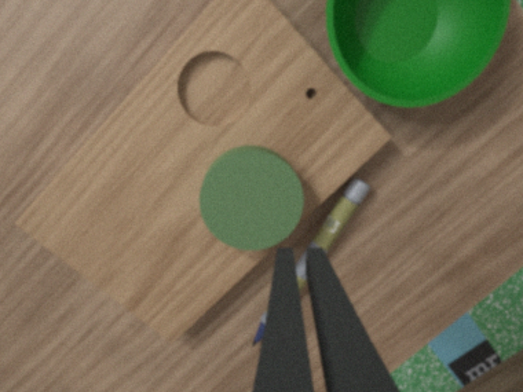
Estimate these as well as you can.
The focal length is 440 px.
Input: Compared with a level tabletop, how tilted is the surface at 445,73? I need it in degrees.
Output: 64°
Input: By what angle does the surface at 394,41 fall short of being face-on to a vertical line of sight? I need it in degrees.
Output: 0°
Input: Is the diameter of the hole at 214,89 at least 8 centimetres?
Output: no
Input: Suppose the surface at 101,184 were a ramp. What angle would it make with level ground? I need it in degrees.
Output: 0°
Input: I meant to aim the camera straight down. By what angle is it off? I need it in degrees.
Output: 16°
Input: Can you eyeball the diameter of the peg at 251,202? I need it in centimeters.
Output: 5 centimetres
